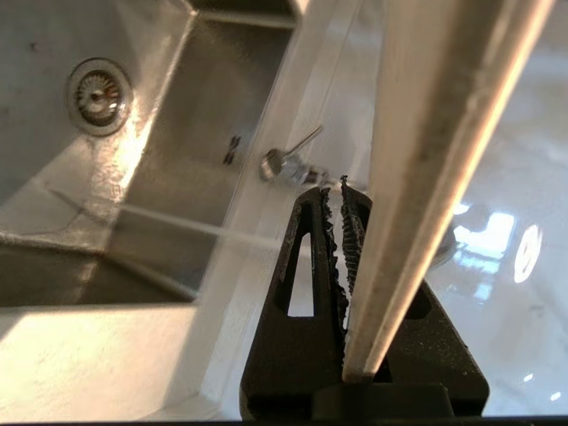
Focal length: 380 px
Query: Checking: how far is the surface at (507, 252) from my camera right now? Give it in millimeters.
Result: 600 millimeters
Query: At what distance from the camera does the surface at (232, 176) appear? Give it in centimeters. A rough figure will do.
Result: 62 centimeters
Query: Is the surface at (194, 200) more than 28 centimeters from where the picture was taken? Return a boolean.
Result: true
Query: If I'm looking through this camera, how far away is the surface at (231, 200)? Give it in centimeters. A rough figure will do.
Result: 62 centimeters
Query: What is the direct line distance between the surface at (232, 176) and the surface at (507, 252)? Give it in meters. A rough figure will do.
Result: 0.46 meters
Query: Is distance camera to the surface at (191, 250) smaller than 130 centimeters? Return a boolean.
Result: true
